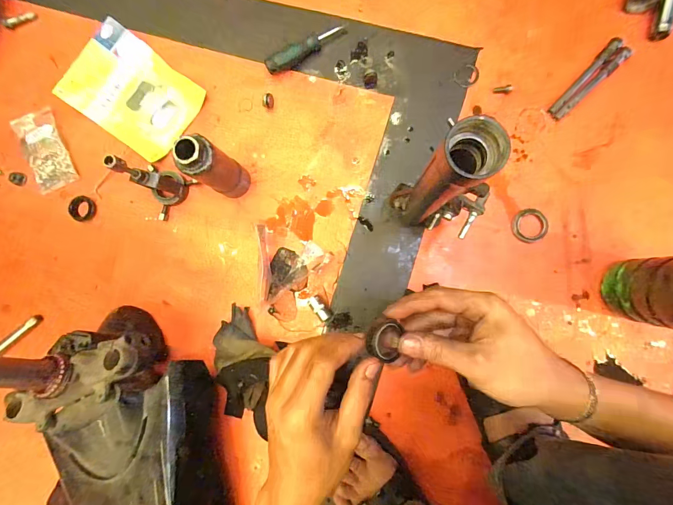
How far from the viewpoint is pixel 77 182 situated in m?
0.572

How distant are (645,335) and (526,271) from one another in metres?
0.189

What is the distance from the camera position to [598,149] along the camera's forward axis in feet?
1.702

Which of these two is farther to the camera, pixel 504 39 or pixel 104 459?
pixel 504 39

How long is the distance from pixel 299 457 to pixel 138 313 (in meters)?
0.446

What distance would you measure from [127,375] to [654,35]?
34.21 inches

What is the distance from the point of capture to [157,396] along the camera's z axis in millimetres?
450

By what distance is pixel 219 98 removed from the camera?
562 millimetres

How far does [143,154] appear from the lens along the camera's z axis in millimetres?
560

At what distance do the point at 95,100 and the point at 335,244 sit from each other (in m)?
0.460

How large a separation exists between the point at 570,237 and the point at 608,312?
0.119m

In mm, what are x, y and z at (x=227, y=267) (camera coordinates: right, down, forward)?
(-173, 24, 544)

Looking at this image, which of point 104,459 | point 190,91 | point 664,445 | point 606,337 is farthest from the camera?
point 190,91

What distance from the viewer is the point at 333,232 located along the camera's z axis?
531 mm

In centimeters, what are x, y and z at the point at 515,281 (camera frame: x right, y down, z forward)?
(26.4, 4.3, 50.7)

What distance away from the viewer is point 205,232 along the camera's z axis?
0.554 meters

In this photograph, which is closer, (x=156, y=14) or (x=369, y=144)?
(x=369, y=144)

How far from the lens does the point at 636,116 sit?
0.515 m

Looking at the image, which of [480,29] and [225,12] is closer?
[480,29]

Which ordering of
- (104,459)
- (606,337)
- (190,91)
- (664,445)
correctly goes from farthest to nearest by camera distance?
(190,91)
(606,337)
(104,459)
(664,445)

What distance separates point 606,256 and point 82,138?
0.831 meters

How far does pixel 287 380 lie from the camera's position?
269mm

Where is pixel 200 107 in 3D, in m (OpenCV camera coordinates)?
(-0.224, -0.239, 0.564)
